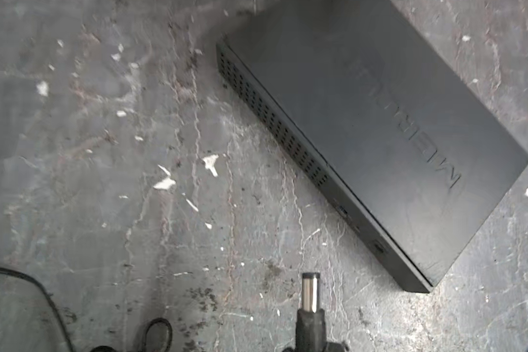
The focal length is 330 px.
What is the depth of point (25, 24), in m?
0.17
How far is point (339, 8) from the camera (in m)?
0.19
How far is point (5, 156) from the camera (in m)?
0.15
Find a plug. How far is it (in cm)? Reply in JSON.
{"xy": [310, 298], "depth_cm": 9.1}
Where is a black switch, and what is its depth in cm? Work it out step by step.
Position in the image: (377, 119)
Edges: (276, 0), (475, 233)
Span in the image = sqrt((475 - 276)^2 + (233 - 0)^2) = 306 px
Physical span ≈ 15.8 cm
Depth = focal length * physical span / span in the image = 330 * 15.8 / 306 = 17.0 cm
